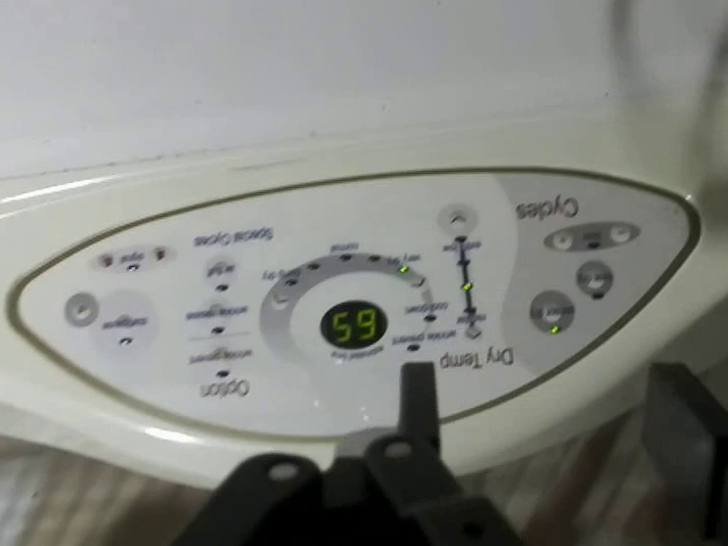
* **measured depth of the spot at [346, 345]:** 38 centimeters
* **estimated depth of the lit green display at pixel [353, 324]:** 38 centimeters
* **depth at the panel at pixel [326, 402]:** 38 centimeters
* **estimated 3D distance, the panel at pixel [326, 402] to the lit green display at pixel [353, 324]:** 4 centimeters
